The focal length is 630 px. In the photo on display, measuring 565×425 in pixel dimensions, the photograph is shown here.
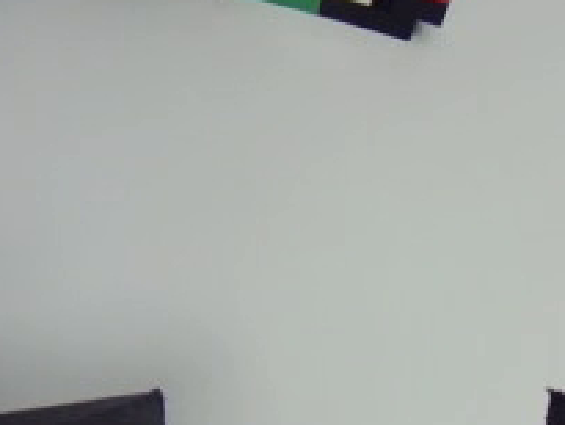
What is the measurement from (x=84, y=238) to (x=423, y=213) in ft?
0.56

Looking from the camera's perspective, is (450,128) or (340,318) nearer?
(340,318)

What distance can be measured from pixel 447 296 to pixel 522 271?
0.153 ft

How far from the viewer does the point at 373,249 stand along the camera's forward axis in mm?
302

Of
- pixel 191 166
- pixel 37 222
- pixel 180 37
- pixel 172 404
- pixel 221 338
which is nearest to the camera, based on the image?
pixel 172 404

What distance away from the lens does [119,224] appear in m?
0.29

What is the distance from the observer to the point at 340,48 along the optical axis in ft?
1.27

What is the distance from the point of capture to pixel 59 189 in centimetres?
30.2

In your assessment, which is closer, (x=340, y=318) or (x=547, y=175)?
(x=340, y=318)

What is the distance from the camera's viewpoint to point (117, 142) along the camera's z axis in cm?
32.3

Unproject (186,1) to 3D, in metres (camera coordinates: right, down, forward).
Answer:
(-0.066, -0.140, 0.399)

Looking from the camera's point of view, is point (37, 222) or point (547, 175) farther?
point (547, 175)

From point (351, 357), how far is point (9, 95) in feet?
0.79

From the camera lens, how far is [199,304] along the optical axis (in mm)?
275

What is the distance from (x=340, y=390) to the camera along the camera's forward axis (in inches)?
10.18

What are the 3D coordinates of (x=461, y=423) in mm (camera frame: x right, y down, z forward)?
(77, 92, 254)

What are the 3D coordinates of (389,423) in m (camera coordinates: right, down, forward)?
(0.044, 0.089, 0.252)

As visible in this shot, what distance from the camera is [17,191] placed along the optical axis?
299 millimetres

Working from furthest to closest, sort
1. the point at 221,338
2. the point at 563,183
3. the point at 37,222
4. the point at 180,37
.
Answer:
the point at 180,37 > the point at 563,183 > the point at 37,222 > the point at 221,338

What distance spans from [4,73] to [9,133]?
51 mm

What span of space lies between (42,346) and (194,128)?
0.14 m

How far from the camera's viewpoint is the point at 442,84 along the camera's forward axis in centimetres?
37.9

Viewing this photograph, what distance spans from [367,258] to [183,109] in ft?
0.43
